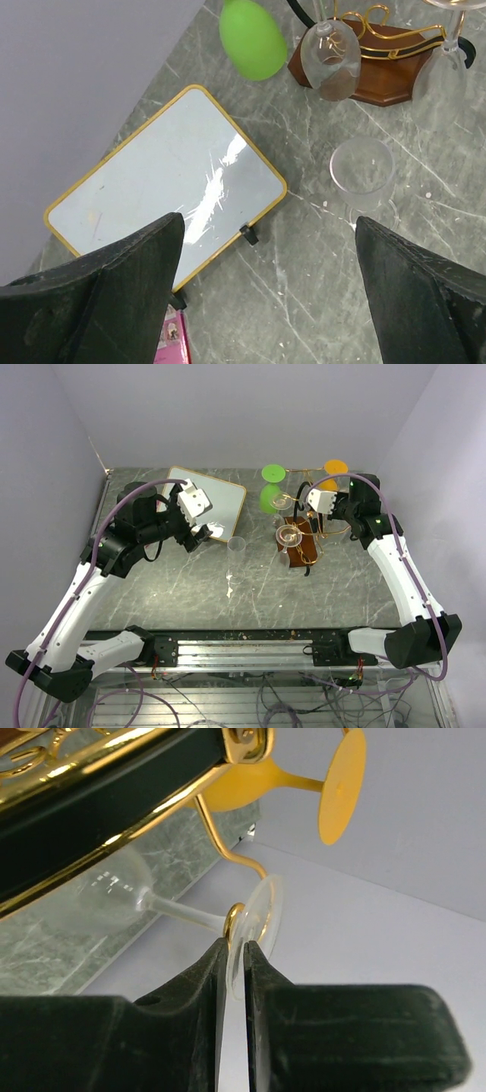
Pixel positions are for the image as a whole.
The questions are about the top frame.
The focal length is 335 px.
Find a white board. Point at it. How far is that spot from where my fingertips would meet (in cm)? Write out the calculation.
Where the fingertips would meet: pixel (274, 223), depth ≈ 14.9 cm
White board: pixel (213, 187), depth ≈ 48.6 cm
Forward = object depth - fingertip depth = 48.6 - 14.9 = 33.7 cm
Right of the fingertips ≈ -8.6 cm
Down from the fingertips ≈ -1.0 cm
Straight-line distance = sqrt(forward^2 + right^2 + down^2) = sqrt(33.7^2 + (-8.6)^2 + (-1.0)^2) = 34.8 cm
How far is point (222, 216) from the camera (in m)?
0.490
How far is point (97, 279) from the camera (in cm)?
8.1
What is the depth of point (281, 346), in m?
0.453
